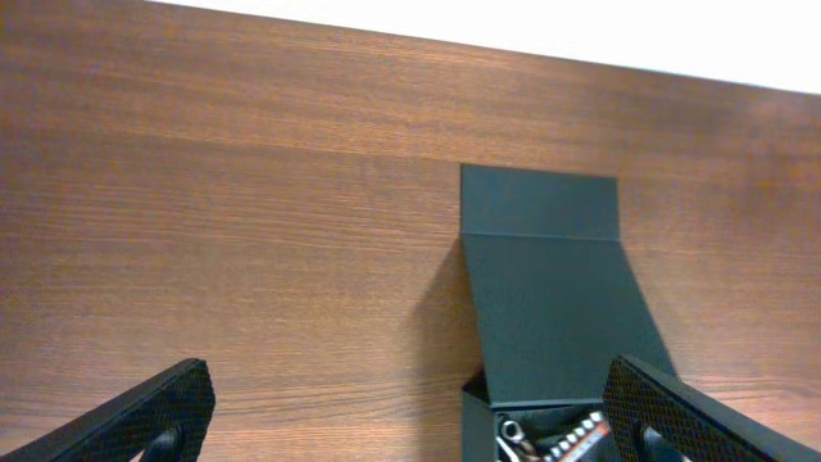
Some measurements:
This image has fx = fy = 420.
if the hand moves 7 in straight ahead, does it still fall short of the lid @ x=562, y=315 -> yes
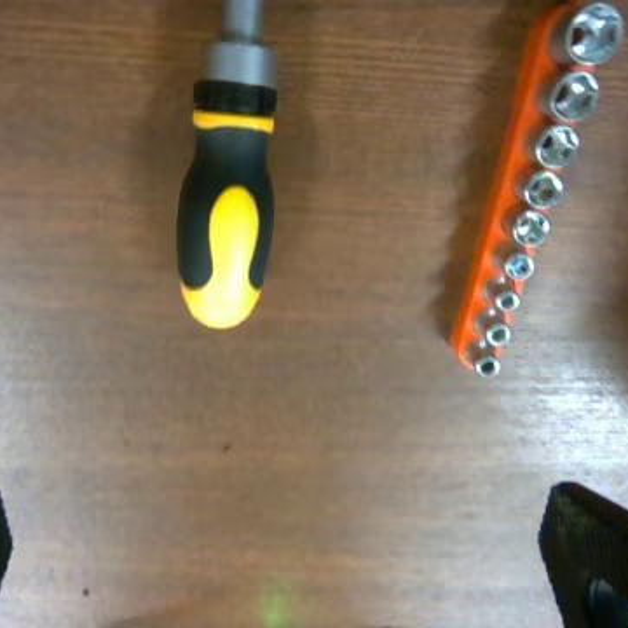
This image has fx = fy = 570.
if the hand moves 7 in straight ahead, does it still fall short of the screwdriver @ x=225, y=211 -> no
